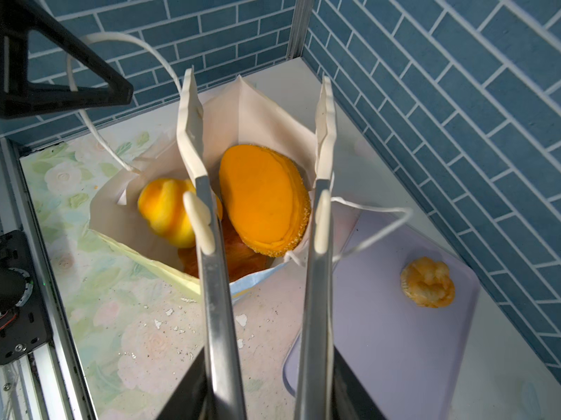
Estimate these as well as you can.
Query: Does the camera see the paper bag at pixel (249,109) at a greater distance than the yellow bun at pixel (166,207)?
Result: yes
Query: What's the camera's distance to the lavender tray at pixel (395,345), in cm?
Result: roughly 44.1 cm
Query: What is the distance between the camera and the large orange oval loaf at pixel (264,196), in cm?
Result: roughly 25.0 cm
Query: How far back from the lens is the spot at pixel (97,296), in cm?
Result: roughly 38.4 cm
Query: Estimate the distance that separates the spot at pixel (453,339) and the yellow bun at pixel (166,207). I need it in cm.
Result: roughly 55.4 cm
Query: Tell me how far into the scene the spot at pixel (42,257) sits, measured from the camera. I need it in cm.
Result: roughly 39.3 cm
Query: is the spot at pixel (453,339) behind the spot at pixel (309,33) depth-wise
Result: no
Query: Find out if the spot at pixel (431,118) is farther than 30 cm from the camera
Result: yes
